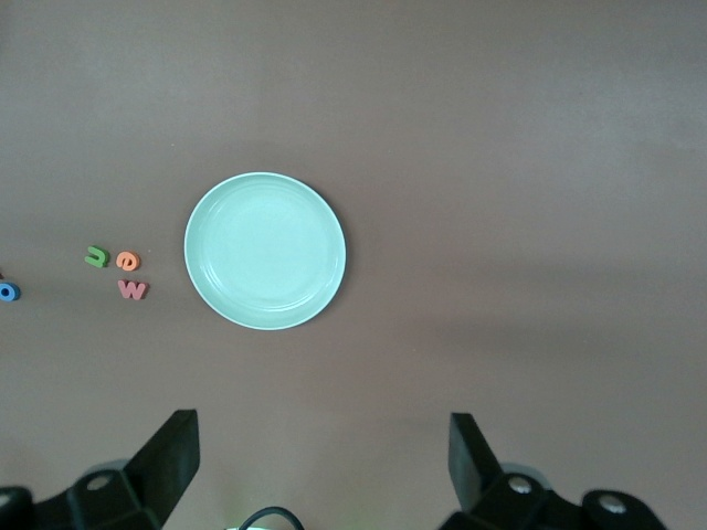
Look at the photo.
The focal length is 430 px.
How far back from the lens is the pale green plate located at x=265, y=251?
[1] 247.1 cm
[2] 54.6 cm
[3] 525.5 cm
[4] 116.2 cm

[2]

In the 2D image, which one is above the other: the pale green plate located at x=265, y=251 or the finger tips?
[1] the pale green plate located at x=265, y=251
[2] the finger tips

[1]

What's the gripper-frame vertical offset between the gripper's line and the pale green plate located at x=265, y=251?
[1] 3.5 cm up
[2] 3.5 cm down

[1]

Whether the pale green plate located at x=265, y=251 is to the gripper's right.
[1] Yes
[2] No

[2]

